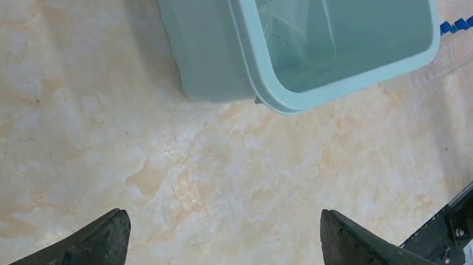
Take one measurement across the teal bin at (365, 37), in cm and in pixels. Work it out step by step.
Actual size ≈ 23.6 cm
Edge pixels: (168, 38), (438, 38)
Size in the image = 438 - 168 = 270 px
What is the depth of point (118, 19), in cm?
32.3
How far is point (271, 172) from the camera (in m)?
0.42
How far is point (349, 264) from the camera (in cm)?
11.4
